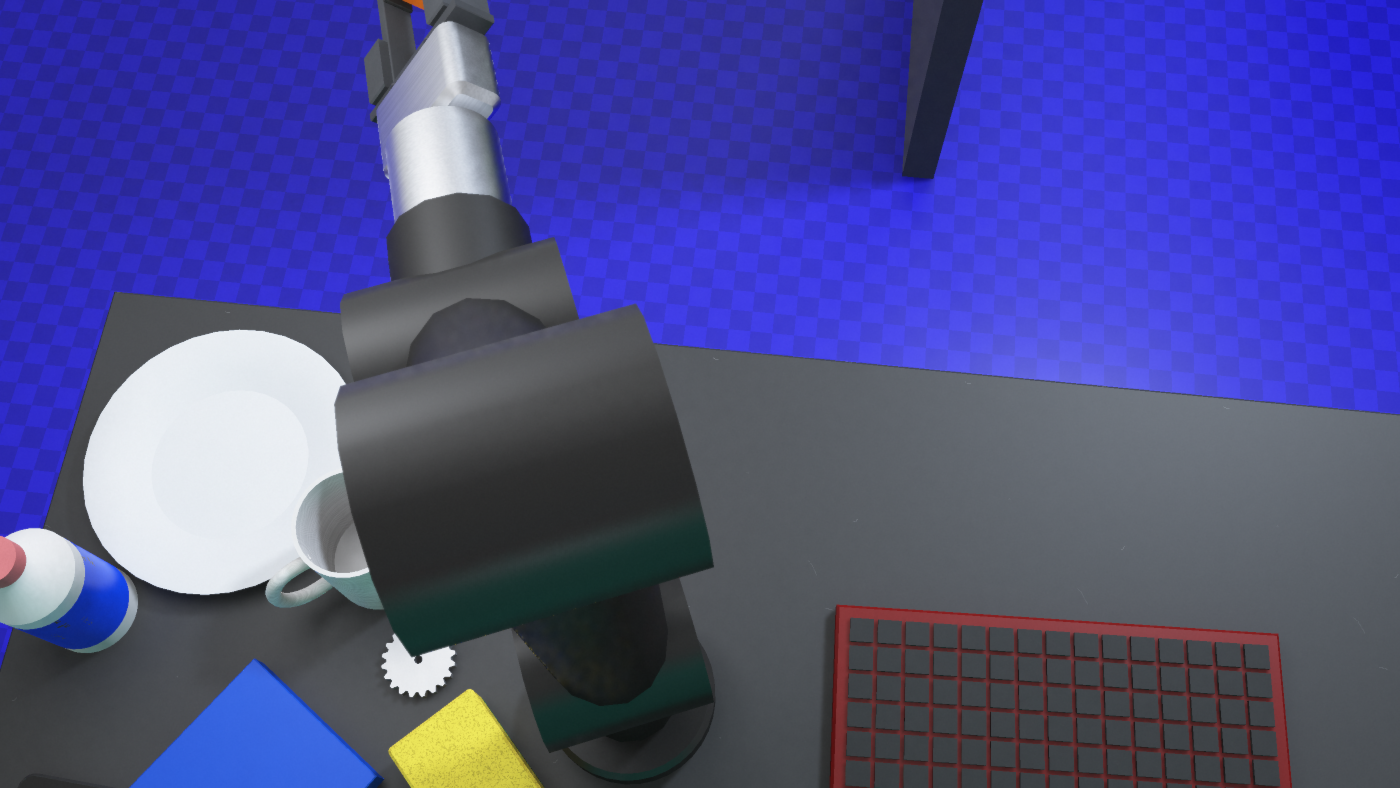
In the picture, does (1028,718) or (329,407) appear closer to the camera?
(1028,718)

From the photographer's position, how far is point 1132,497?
0.95 meters

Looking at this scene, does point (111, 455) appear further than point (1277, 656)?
Yes

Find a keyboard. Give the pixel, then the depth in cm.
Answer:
(1052, 703), 88.2 cm

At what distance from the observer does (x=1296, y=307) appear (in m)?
1.80

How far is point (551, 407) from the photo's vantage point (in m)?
0.38

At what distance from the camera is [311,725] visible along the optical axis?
2.891 feet

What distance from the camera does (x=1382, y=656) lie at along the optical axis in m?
0.91

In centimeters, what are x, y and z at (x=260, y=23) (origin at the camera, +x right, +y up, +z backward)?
(-66.9, 56.4, -201.1)

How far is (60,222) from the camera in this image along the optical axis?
1.89m

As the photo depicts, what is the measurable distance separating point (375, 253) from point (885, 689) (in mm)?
1203

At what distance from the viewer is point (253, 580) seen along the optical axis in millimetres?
923

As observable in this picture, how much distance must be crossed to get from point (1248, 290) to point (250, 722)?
1454 millimetres

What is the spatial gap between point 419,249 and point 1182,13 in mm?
1719

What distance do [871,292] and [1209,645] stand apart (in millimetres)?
988

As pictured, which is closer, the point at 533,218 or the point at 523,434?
the point at 523,434

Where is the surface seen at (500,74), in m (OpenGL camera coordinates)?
(-0.297, 0.476, -1.969)

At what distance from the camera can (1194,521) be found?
0.94m
